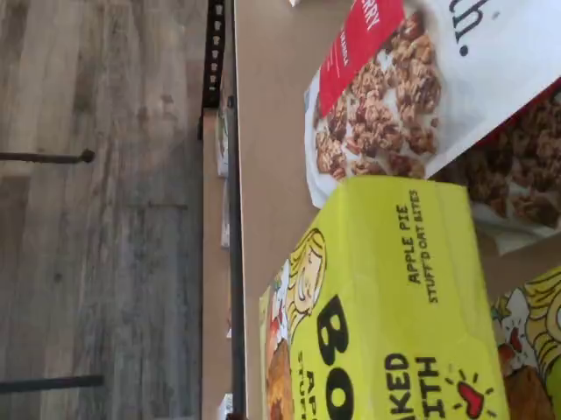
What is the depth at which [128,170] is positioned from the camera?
1155 millimetres

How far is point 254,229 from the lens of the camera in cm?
34.0

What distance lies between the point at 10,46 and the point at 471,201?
49.15 inches

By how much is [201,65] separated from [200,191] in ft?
1.18

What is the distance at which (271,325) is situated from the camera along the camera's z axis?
272 mm

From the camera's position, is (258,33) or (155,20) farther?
(155,20)

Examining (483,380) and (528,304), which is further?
(528,304)

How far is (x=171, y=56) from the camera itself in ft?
4.32

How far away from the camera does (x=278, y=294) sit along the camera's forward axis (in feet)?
0.87

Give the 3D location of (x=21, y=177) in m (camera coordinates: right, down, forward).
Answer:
(-0.554, -0.088, 1.106)

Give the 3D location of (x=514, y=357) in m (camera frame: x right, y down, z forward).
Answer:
(0.115, 0.070, 0.271)

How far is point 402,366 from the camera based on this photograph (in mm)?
159

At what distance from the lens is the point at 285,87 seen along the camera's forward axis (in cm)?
39.5

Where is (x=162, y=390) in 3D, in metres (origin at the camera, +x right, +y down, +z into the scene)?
(-0.230, 0.313, 0.972)

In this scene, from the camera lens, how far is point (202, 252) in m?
1.03

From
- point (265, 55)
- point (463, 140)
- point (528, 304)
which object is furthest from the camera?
point (265, 55)

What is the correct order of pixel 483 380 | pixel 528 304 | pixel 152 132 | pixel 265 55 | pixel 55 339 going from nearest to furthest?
pixel 483 380 → pixel 528 304 → pixel 265 55 → pixel 55 339 → pixel 152 132

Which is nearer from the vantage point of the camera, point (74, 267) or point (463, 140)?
point (463, 140)

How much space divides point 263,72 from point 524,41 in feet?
0.75

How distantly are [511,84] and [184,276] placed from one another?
0.93 metres

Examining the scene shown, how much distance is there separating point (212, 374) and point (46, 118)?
68.3 centimetres

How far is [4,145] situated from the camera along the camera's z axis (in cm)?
113.2

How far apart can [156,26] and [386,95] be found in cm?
122.5
